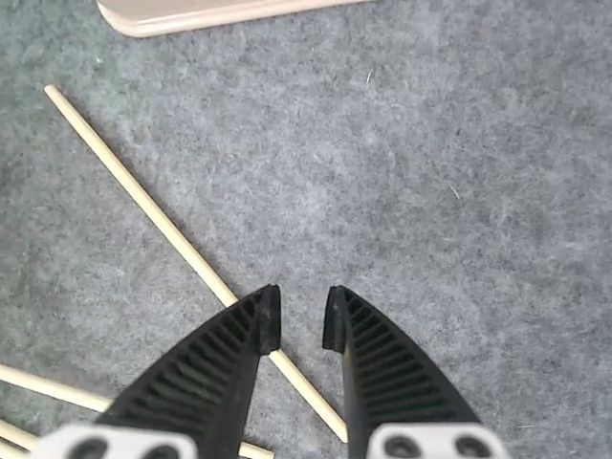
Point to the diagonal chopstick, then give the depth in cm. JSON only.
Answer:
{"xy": [144, 201], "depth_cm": 18.2}

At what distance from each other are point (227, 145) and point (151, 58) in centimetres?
4.9

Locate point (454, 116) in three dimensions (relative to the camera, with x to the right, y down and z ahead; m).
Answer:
(0.056, -0.046, 0.173)

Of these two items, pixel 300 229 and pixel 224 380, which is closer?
pixel 224 380

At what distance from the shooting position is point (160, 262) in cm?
18.3

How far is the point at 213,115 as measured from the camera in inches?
7.11

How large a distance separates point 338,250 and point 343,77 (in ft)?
0.231

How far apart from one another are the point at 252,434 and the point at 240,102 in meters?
0.138

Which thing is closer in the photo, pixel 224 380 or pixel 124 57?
pixel 224 380

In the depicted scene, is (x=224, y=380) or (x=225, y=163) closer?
(x=224, y=380)

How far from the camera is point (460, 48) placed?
17.3 centimetres

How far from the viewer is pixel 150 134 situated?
18.3 centimetres

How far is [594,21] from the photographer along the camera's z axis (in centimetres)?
16.8

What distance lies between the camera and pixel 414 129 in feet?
0.571

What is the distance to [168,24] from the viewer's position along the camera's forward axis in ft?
0.586

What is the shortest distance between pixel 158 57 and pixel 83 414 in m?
0.155

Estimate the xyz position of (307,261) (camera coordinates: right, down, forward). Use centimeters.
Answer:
(-0.3, 1.3, 17.8)

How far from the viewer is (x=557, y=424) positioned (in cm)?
17.0
